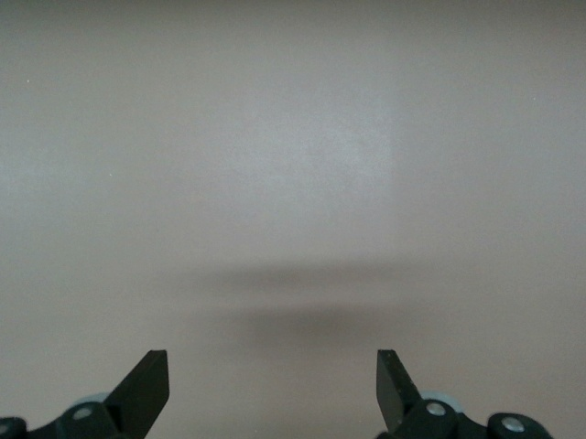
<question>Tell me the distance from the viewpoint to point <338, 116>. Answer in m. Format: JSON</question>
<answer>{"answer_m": 0.467}</answer>
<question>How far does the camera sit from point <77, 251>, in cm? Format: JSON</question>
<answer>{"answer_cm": 49.4}</answer>
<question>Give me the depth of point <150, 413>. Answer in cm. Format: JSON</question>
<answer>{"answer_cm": 13.3}</answer>
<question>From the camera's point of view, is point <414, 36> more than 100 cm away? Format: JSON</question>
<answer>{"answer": false}</answer>
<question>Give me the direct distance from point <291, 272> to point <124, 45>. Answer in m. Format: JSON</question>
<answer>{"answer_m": 0.381}</answer>
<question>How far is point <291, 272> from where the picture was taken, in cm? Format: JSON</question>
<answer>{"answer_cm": 48.1}</answer>
